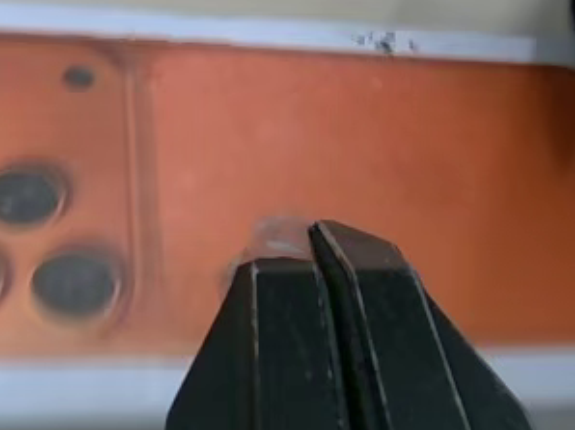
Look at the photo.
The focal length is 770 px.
Q: How far from the camera would you say pixel <66, 33> is, in cm? Roughly is fine. Answer in a sentence.
A: That's 15 cm.
Q: Pixel <101, 74> is how far from the camera, in cm? Roughly is fine. Answer in a sentence.
A: It's roughly 15 cm from the lens.
Q: Is pixel <112, 247> located more distant from the camera compared to pixel <383, 132>? Reply YES or NO.
A: NO.
Q: Could you work out the distance between pixel <112, 247> and pixel <101, 74>, in cm? Roughly is fine. Tell me briefly.
A: Just about 4 cm.
